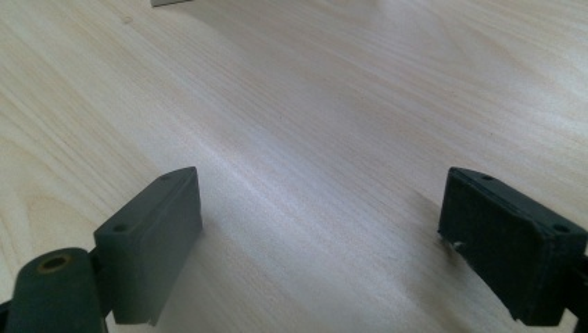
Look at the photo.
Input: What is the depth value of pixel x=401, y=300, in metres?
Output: 0.093 m.
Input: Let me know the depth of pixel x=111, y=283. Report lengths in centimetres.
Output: 6.1 cm.
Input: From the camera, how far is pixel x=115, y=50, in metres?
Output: 0.147 m.
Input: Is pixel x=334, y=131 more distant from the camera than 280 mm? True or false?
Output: False.
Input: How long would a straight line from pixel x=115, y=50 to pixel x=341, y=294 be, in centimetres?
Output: 15.1 cm.
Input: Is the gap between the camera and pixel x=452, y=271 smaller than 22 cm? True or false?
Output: True.
